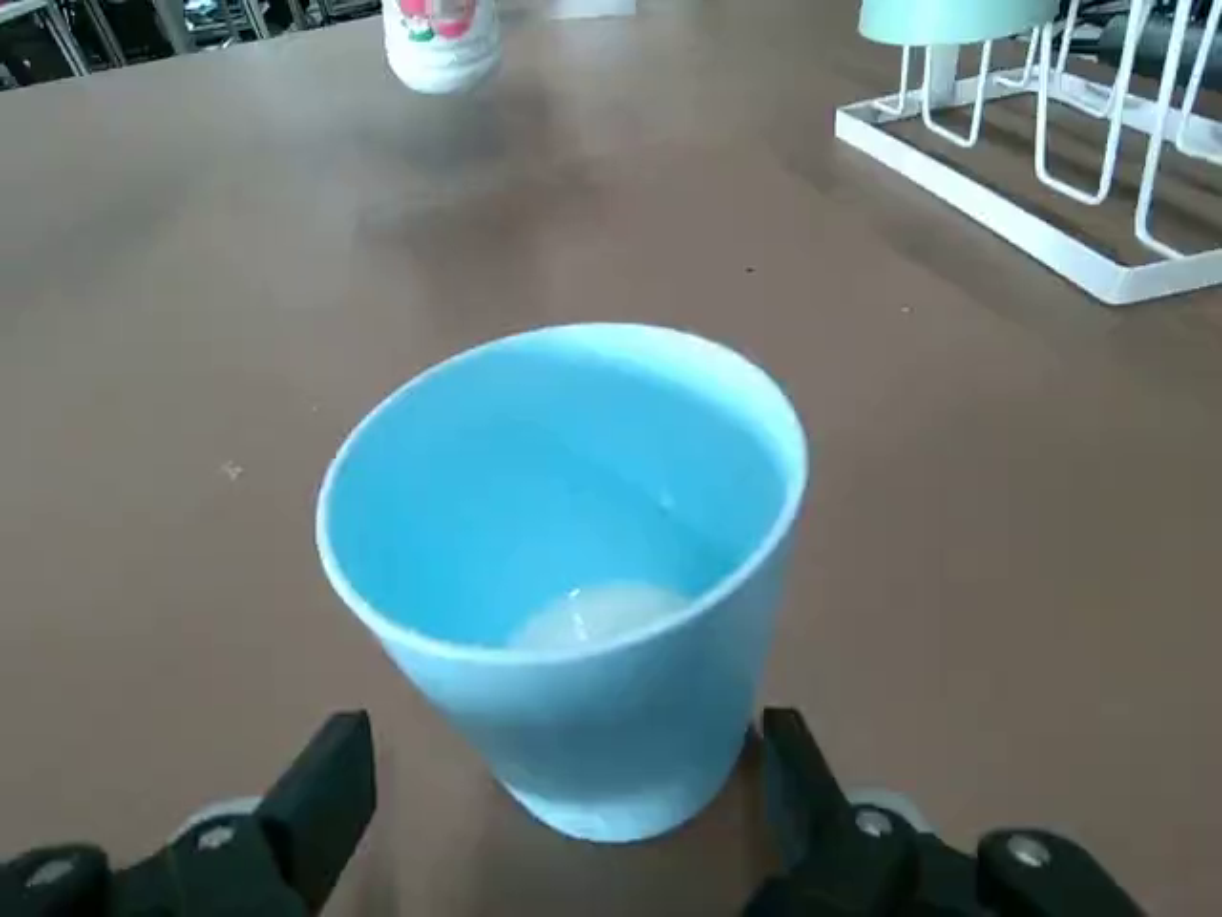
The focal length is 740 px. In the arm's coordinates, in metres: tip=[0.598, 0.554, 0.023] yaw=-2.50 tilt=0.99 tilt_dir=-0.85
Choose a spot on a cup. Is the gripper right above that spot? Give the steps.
Cup: at (569, 574)
Spot straight below the gripper: (584, 757)
Gap right in the picture ~ -0.001 m
Gap up in the picture ~ 0.034 m
Picture right, in the arm's axes = (cos(yaw), sin(yaw)) = (cos(-2.50), sin(-2.50)) = (-0.801, -0.598)
Picture up, in the arm's axes = (-sin(yaw), cos(yaw)) = (0.598, -0.801)
Move = gap right * picture right + gap up * picture up = -0.001 * (-0.801, -0.598) + 0.034 * (0.598, -0.801) = (0.021, -0.027) m
Target = tip + move = (0.598, 0.554) + (0.021, -0.027) = (0.619, 0.527) m
Length of the move = sqrt(0.021**2 + (-0.027)**2) = 0.034 m
Lined up (within 0.02 m)? 0.034 >= 0.02, so no
